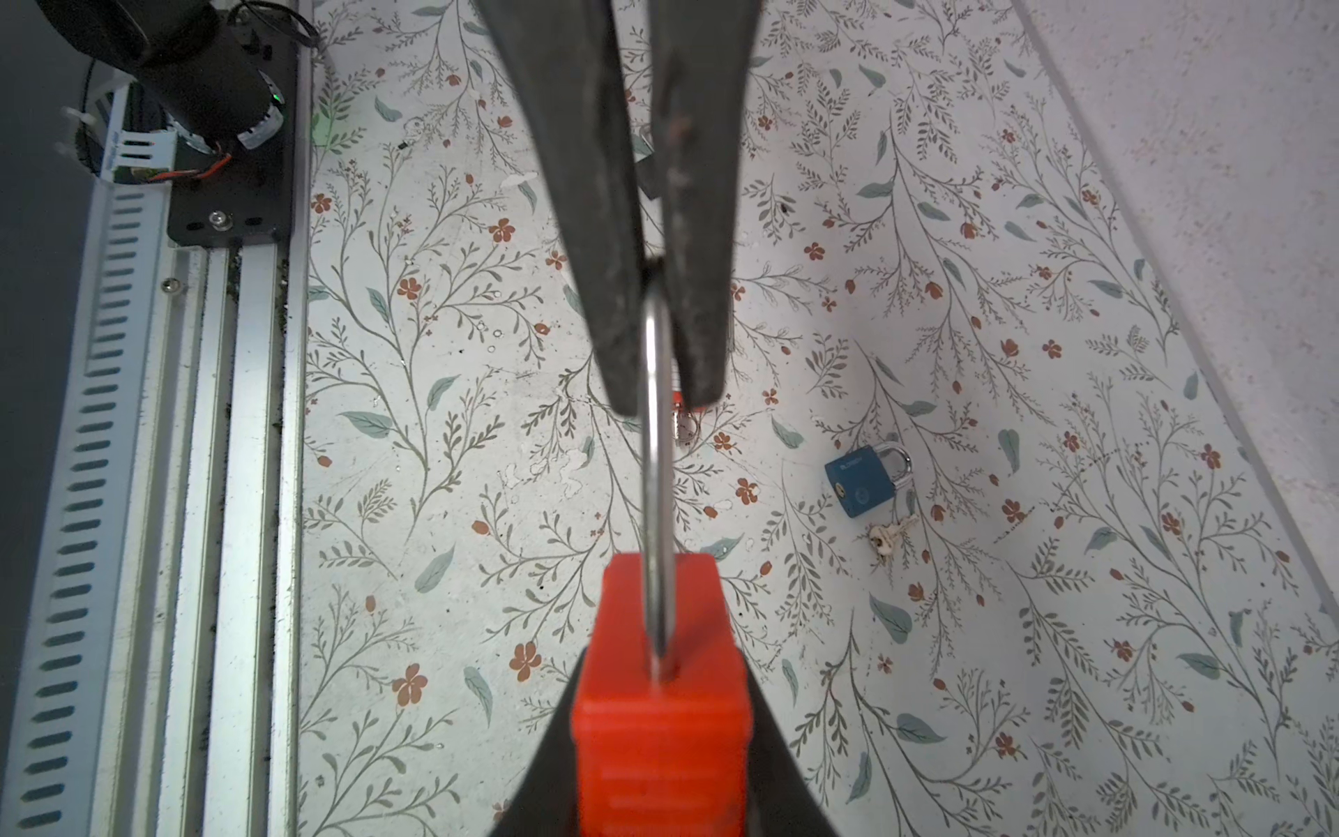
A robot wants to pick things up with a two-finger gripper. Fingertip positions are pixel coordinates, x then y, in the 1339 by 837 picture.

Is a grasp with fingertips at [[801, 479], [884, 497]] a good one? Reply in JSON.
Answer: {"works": false, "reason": "finger_hits_object"}

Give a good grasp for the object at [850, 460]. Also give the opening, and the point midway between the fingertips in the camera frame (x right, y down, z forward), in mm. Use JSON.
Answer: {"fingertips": [[852, 435], [892, 514]], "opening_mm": 58, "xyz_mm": [147, 46, 334]}

